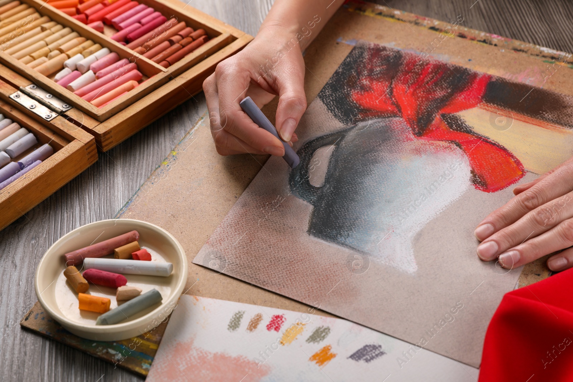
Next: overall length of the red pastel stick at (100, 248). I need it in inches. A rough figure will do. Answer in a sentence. Physically, the red pastel stick at (100, 248) is about 2 inches in length.
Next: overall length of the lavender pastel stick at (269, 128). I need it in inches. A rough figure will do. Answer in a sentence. Physically, the lavender pastel stick at (269, 128) is about 3 inches in length.
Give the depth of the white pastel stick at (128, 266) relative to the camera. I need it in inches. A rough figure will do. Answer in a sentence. The distance between the lens and the white pastel stick at (128, 266) is 19 inches.
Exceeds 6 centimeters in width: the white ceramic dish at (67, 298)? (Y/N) Y
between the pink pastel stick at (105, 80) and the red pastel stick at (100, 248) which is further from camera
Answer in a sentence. Between the pink pastel stick at (105, 80) and the red pastel stick at (100, 248), the one lying at greater depth is the pink pastel stick.
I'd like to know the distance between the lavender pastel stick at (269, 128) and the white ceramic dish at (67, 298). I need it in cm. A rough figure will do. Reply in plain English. Straight-line distance, the lavender pastel stick at (269, 128) to the white ceramic dish at (67, 298): 20 centimeters.
